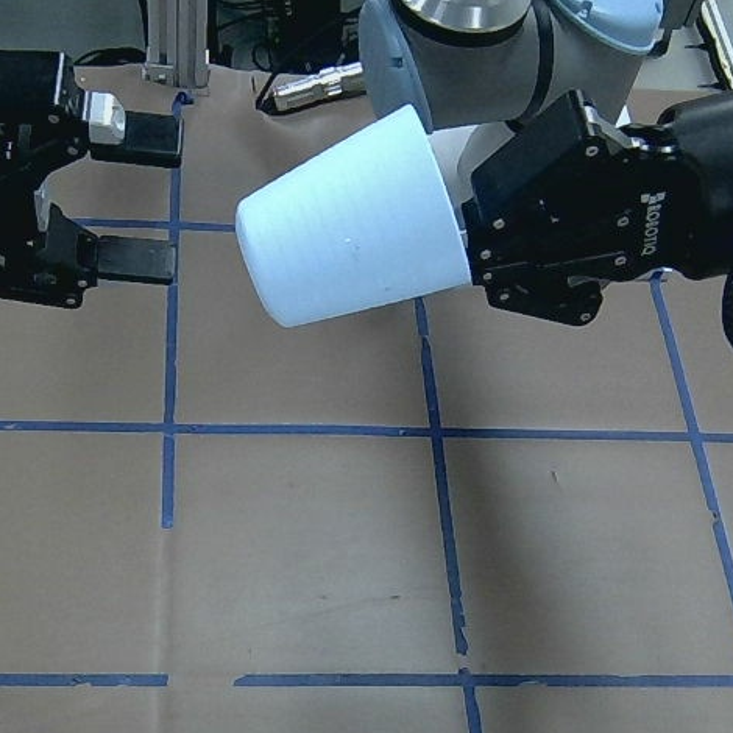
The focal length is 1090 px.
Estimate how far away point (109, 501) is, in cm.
93.3
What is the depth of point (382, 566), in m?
0.908
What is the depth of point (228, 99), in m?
1.181
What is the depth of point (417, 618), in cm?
88.9
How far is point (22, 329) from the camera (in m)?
1.019
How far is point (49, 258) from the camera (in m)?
0.518
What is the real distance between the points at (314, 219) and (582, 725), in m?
0.548
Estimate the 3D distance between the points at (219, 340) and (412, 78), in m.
0.283
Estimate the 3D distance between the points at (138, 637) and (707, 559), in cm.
48.9
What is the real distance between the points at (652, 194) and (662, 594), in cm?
52.7
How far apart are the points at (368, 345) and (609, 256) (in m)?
0.551
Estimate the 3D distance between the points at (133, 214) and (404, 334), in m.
0.301
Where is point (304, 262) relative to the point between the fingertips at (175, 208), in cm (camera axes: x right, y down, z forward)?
5.7, 3.8, -5.3
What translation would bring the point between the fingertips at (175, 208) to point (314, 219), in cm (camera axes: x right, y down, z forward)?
6.0, 2.1, -5.8
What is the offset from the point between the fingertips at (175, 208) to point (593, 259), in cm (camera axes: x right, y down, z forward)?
18.6, 2.8, -1.8
